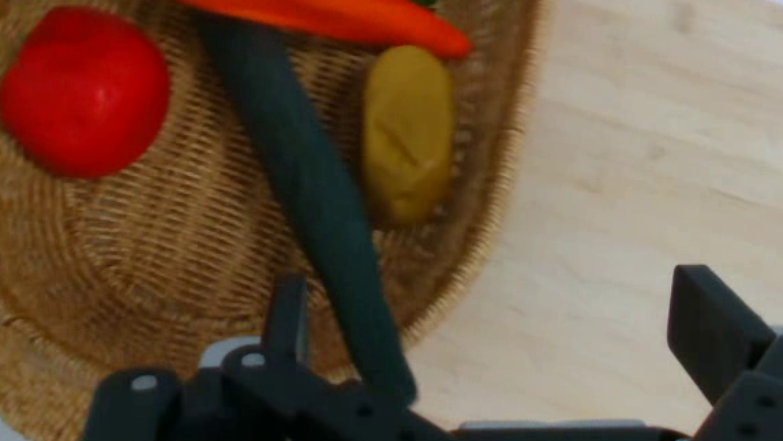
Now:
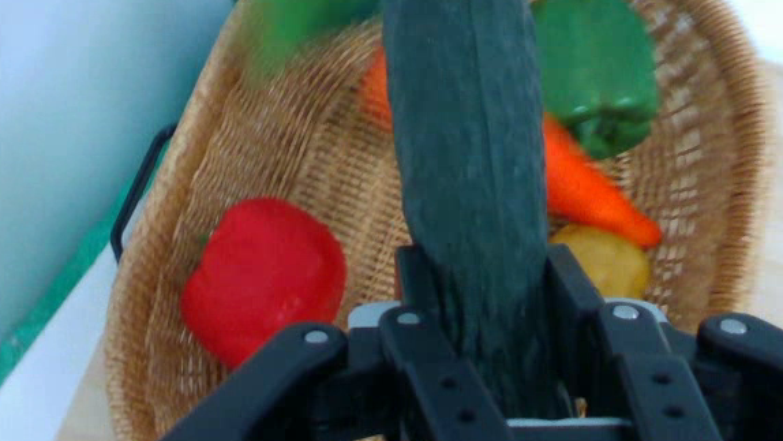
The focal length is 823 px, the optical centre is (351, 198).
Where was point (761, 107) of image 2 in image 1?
out of view
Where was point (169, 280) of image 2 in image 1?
out of view
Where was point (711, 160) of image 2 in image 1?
[507, 1]
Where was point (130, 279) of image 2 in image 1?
out of view
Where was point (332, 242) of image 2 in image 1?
[154, 48]
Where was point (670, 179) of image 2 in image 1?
[476, 26]
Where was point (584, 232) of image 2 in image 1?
[392, 51]
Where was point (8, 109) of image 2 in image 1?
out of view
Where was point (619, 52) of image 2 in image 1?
out of view
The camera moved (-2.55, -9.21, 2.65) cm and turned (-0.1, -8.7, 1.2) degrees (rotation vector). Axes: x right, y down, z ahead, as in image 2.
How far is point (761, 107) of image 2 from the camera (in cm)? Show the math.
Same point in image 1: out of view, so can't triangulate
Estimated depth ~ 37.9 cm
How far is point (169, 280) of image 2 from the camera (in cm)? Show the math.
Same point in image 1: out of view, so can't triangulate
Estimated depth ~ 39.4 cm
